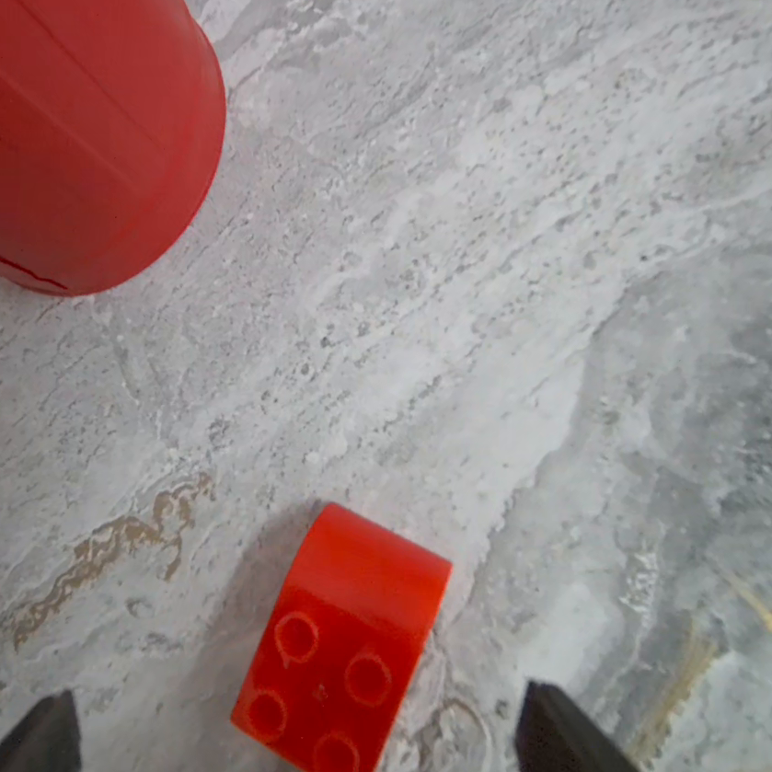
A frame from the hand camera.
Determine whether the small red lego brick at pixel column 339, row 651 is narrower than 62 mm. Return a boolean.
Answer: true
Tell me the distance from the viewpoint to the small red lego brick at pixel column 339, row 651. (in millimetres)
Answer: ~129 mm
